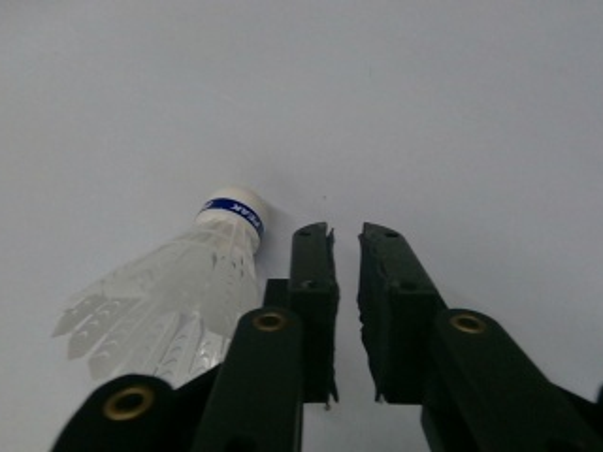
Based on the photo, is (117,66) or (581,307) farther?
(117,66)

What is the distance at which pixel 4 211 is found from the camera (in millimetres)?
185

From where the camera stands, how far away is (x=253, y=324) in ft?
0.232

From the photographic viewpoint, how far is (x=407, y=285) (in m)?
0.077

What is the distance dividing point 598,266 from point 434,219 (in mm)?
61

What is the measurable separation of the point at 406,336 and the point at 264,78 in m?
0.176

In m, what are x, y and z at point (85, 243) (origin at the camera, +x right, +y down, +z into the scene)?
(-0.091, 0.008, 0.173)

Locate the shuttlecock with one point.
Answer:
(178, 294)

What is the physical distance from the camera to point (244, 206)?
15.1 cm

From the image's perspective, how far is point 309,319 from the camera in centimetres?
7.5

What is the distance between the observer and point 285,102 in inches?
8.08

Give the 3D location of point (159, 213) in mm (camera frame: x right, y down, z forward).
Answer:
(-62, -5, 178)

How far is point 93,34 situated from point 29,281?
0.163 meters

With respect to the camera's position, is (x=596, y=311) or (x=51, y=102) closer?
(x=596, y=311)

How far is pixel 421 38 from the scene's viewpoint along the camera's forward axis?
22.1 centimetres

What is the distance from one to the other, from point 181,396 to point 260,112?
0.164 meters

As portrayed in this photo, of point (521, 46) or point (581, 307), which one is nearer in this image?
point (581, 307)

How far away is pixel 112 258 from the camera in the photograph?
0.168m
